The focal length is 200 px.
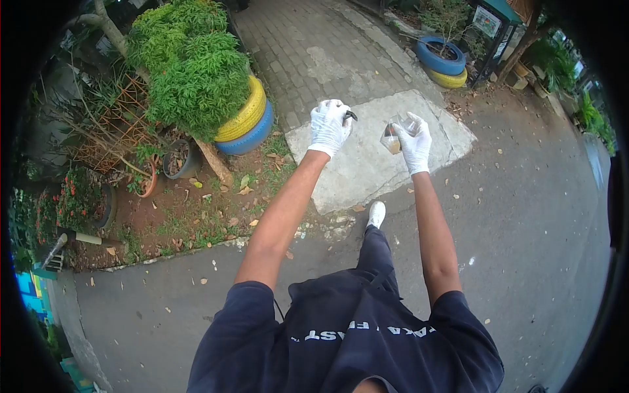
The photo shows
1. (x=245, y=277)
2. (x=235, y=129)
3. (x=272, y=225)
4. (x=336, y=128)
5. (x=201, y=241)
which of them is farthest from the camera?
(x=201, y=241)

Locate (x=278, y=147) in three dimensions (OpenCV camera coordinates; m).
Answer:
(-0.333, -0.465, 1.668)

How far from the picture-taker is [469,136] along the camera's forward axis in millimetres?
1635

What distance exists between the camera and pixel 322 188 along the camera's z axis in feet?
5.117

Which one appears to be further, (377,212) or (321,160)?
(377,212)

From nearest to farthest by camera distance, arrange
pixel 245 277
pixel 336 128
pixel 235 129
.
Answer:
pixel 245 277, pixel 336 128, pixel 235 129

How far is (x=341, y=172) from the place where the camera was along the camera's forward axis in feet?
5.217

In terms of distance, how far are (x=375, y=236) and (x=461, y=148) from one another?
1591 mm

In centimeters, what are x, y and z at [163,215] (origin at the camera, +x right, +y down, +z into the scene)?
(-158.7, 13.8, 162.6)

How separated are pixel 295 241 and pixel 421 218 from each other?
1175 millimetres

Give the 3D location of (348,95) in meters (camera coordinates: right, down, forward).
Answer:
(0.288, -1.003, 1.697)

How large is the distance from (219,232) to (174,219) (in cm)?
57.3

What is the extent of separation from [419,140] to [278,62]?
208.4cm

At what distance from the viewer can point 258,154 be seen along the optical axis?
1669mm

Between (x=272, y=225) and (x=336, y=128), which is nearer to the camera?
(x=272, y=225)

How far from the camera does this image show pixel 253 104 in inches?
52.65

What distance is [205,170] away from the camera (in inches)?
66.70

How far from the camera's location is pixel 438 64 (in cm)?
149.5

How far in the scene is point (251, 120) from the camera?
1.402 metres

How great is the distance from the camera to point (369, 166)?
5.274 feet

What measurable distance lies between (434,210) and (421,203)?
0.117 ft

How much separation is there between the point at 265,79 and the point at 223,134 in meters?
0.908
